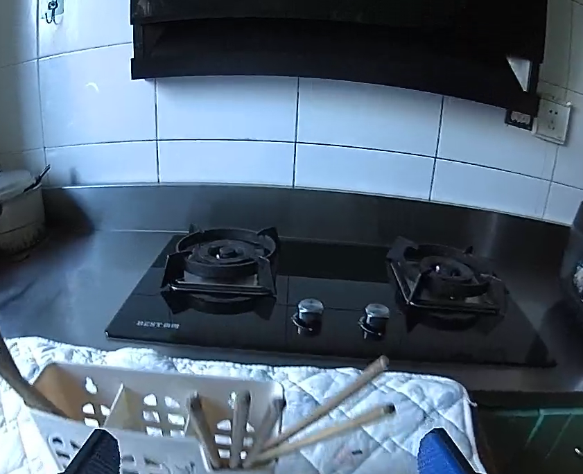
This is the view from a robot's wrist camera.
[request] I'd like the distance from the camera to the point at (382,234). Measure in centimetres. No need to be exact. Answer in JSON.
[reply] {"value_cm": 101}
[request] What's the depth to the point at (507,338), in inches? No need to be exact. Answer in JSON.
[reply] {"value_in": 26}
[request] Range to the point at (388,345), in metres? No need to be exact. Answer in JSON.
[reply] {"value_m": 0.63}
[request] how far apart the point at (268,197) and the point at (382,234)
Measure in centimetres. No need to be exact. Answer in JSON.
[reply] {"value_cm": 28}
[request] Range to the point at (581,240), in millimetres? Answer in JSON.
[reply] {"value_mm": 717}
